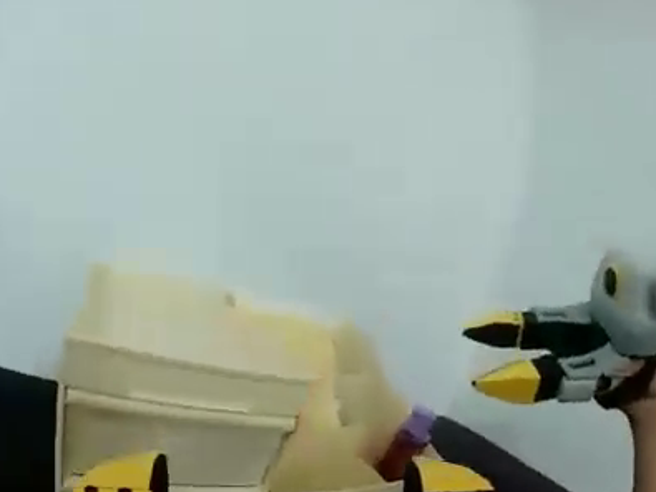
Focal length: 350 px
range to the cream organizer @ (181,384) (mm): 144
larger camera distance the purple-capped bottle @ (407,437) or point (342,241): point (342,241)
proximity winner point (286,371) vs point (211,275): point (286,371)
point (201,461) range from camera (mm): 156
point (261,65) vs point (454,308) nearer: point (261,65)
